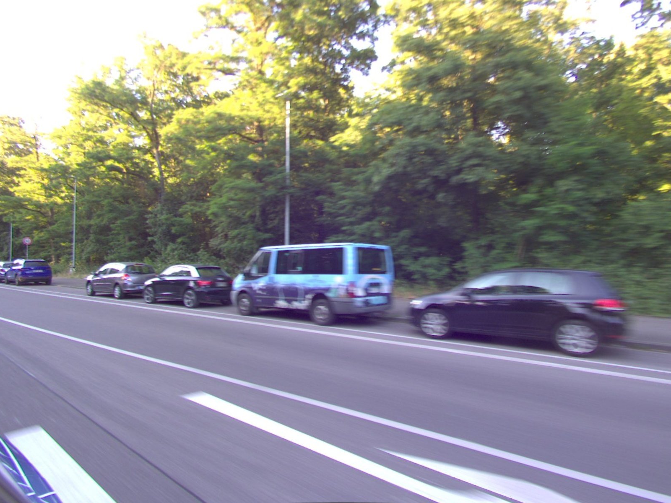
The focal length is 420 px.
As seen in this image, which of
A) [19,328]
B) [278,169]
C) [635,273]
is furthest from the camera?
[278,169]

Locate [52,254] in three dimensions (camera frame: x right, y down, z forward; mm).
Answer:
(-31283, 303, 47006)

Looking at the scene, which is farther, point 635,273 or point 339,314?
point 635,273

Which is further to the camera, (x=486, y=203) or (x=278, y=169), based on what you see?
(x=278, y=169)

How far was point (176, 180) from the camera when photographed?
3477 centimetres

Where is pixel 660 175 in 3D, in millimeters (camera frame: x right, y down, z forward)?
(12948, -2962, 16381)

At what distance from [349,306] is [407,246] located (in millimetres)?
7977

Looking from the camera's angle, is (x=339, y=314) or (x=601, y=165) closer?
(x=339, y=314)

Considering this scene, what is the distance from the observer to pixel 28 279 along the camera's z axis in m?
26.0

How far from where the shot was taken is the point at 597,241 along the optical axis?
44.0 ft

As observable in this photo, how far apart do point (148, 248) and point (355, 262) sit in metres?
30.5

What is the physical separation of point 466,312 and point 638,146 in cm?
1528

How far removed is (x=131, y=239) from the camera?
36.7 meters

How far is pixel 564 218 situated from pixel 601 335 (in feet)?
23.3

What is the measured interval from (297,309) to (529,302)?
5.56 m

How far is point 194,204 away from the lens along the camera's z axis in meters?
27.9

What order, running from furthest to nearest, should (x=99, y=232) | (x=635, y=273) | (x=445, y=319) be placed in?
(x=99, y=232)
(x=635, y=273)
(x=445, y=319)

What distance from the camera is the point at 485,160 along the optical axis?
13.6 metres

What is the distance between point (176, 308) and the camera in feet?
47.8

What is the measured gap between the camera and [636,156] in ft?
52.7

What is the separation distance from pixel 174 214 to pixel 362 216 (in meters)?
16.7

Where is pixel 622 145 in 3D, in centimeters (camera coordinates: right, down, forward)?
(967, -346, 1386)

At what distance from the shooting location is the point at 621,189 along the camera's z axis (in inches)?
506
